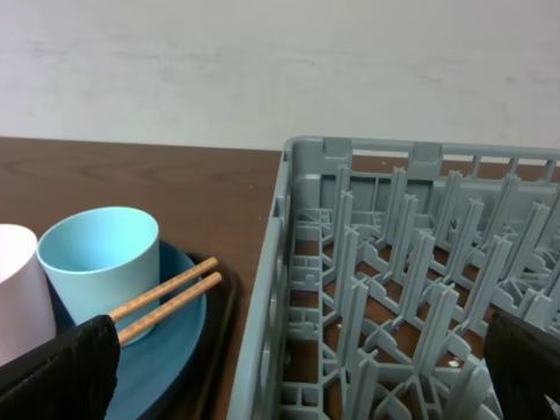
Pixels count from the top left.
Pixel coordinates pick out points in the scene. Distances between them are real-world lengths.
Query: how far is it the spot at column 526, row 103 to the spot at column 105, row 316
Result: 610 millimeters
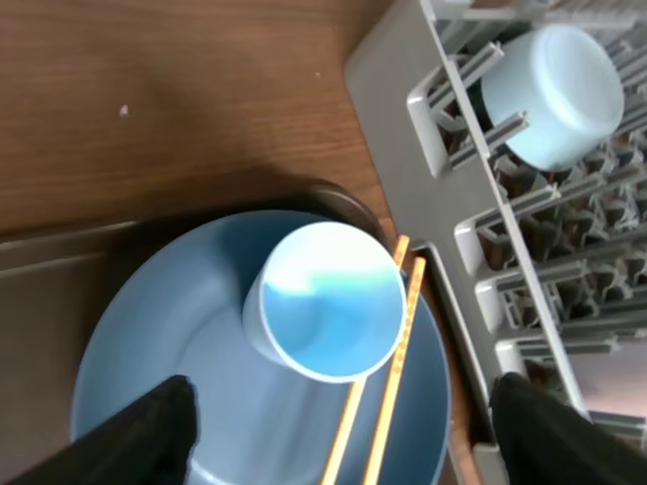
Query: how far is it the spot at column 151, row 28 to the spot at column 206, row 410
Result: 255 millimeters
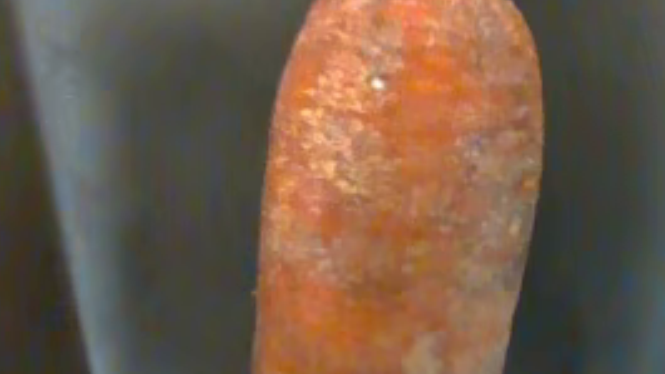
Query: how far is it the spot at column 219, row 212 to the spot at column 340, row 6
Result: 38 millimeters
